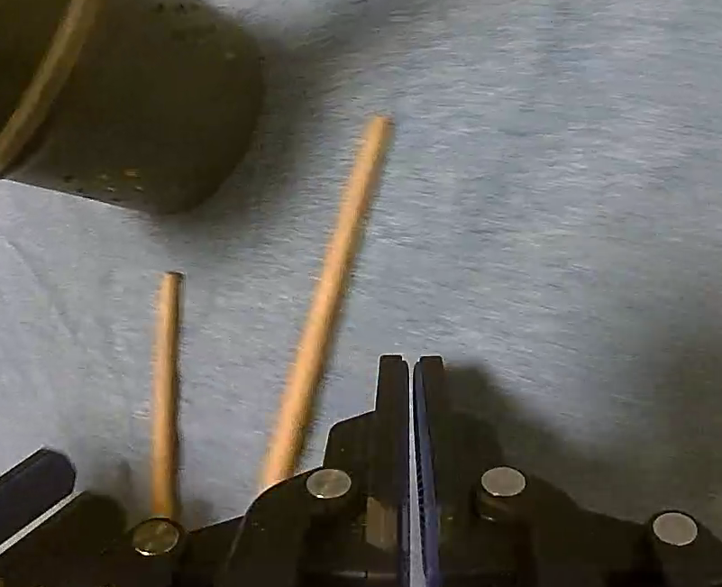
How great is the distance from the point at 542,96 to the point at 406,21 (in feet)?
0.153

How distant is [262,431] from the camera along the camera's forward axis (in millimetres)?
160

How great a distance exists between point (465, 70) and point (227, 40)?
0.069 m

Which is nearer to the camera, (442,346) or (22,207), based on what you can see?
(442,346)

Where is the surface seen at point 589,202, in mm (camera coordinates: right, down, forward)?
(55, -21, 124)

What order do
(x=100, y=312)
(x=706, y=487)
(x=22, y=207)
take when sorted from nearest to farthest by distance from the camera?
(x=706, y=487) < (x=100, y=312) < (x=22, y=207)

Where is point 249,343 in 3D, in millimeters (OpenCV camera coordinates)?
(-33, 15, 163)

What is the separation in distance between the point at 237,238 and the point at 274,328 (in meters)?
0.030

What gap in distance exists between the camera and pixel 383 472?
0.086 m

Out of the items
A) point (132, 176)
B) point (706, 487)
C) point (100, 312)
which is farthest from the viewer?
point (100, 312)

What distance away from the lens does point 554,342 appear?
12.7 centimetres

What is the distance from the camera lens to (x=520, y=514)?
0.074 meters

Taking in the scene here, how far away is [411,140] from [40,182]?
10.2 centimetres

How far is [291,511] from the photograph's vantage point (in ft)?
0.249

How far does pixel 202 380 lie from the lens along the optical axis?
0.558 feet

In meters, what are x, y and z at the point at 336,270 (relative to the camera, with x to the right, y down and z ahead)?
(-0.007, -0.006, 0.149)

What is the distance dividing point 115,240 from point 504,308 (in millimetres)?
140

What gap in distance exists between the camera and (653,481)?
0.377 ft

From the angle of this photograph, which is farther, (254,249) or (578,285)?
(254,249)

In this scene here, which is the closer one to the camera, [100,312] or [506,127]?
[506,127]

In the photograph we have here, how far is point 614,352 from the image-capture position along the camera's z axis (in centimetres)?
12.0

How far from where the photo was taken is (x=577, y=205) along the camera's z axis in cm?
12.5

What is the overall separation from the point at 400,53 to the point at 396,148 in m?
0.028
